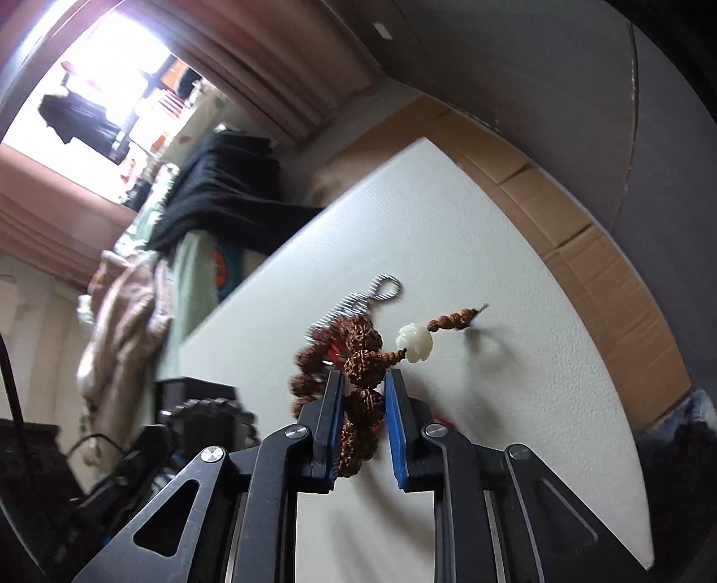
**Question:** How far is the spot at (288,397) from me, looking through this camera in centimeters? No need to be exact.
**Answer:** 21cm, roughly.

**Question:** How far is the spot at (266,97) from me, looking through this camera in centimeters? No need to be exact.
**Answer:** 100cm, roughly.

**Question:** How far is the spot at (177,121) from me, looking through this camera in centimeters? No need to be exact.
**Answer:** 137cm, roughly.

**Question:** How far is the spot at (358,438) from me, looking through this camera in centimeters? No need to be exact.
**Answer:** 11cm, roughly.

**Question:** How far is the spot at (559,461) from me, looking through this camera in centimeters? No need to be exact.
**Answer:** 9cm, roughly.

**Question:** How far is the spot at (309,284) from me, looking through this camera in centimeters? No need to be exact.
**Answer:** 23cm, roughly.

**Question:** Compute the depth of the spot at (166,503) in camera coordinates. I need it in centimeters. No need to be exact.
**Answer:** Roughly 4cm.

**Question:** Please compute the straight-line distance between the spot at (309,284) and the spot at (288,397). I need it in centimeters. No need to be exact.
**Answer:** ~10cm

